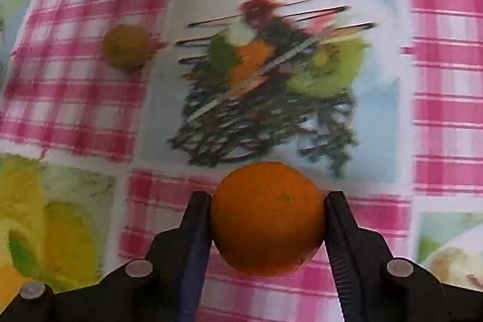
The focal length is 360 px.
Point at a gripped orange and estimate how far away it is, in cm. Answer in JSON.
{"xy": [268, 218], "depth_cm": 9.5}
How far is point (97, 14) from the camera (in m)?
0.195
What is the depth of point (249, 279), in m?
0.132
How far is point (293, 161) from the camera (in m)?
0.144
